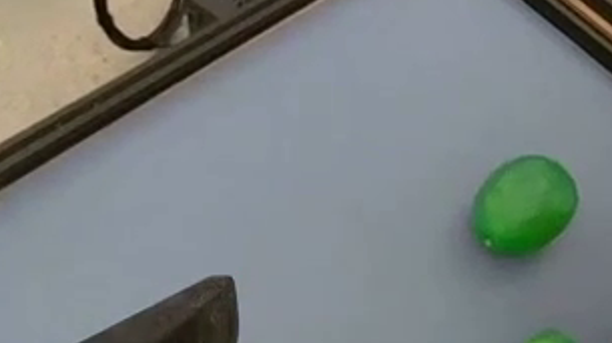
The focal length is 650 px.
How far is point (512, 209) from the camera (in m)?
0.467
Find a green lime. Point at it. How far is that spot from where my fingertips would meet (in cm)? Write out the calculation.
Where the fingertips would meet: at (460, 306), depth ≈ 11.0 cm
Green lime: at (526, 197), depth ≈ 46.9 cm
Forward = object depth - fingertip depth = 46.9 - 11.0 = 35.9 cm
Right of the fingertips ≈ 8.1 cm
Down from the fingertips ≈ -1.6 cm
Total distance = sqrt(forward^2 + right^2 + down^2) = sqrt(35.9^2 + 8.1^2 + (-1.6)^2) = 36.8 cm
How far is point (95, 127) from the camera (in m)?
0.477
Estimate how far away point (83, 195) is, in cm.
45.5
